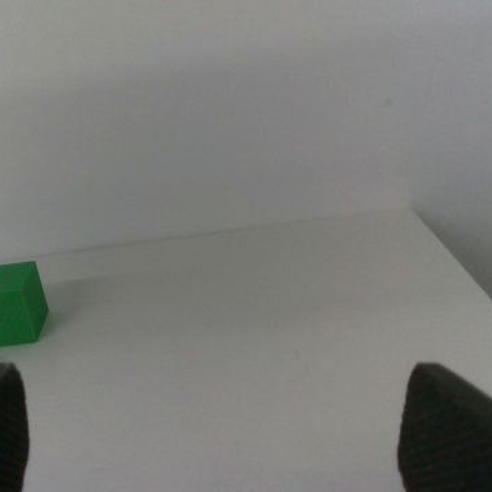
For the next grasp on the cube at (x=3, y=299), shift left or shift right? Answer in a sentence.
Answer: Pretty sure it's left.
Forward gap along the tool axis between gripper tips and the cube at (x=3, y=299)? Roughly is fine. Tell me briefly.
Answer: 34 cm ahead.
